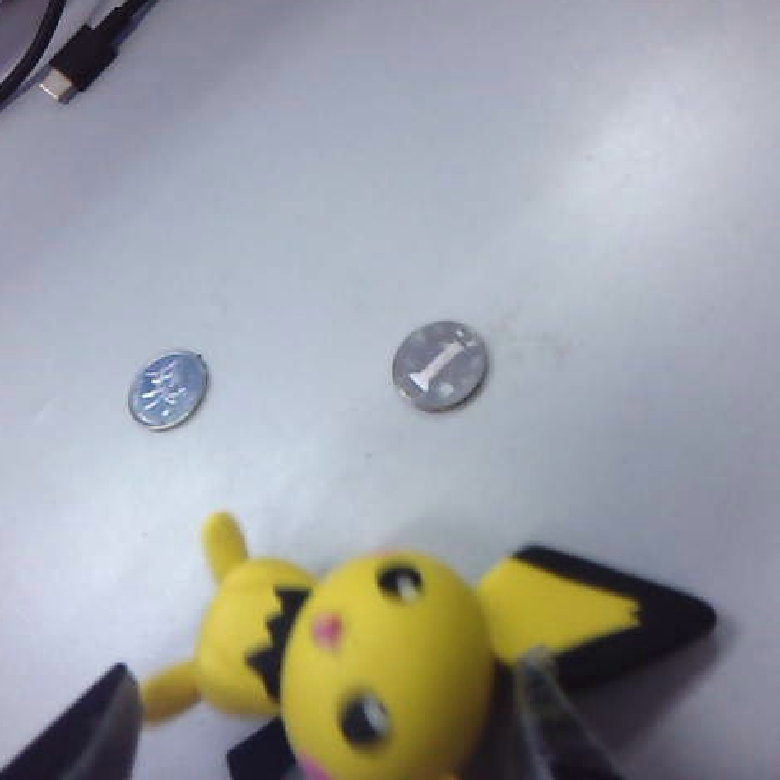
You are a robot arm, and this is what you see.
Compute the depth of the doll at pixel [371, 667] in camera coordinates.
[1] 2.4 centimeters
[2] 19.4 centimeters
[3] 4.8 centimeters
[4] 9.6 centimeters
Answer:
4
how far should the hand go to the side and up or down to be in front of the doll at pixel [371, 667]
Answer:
right: 0.6 centimeters / up: 0.0 centimeters
